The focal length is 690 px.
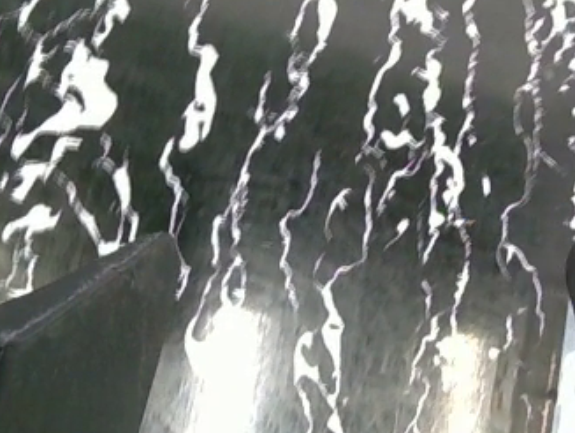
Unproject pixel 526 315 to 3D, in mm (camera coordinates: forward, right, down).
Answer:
(389, 139, 58)

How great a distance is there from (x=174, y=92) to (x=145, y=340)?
0.224 metres

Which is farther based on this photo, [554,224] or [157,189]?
[554,224]

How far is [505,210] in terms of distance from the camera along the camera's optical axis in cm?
39.1

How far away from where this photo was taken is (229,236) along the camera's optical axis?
1.135 ft

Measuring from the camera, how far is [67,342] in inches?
4.11

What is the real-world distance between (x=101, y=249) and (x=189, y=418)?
8.8 cm

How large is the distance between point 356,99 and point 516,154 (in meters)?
0.106

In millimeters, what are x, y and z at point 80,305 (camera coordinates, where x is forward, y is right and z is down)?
(108, -30, 13)

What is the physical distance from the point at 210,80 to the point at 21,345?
270mm

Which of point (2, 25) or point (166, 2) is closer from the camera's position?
point (2, 25)

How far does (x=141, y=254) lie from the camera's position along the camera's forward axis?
5.24 inches

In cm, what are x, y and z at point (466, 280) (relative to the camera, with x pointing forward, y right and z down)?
(38.0, 10.1, 3.6)

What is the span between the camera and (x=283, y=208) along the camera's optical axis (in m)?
0.354

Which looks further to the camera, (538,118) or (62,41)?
(538,118)

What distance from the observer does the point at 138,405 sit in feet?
0.432

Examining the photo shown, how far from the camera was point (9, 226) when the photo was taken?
320mm

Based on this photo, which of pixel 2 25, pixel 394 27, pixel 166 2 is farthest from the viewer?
pixel 394 27

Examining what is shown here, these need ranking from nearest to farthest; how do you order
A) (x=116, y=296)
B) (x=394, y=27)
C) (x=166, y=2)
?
(x=116, y=296) → (x=166, y=2) → (x=394, y=27)

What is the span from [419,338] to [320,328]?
5.7 cm

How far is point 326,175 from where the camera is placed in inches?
14.24

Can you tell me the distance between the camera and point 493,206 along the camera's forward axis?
0.389m

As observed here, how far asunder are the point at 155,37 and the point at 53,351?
0.266m
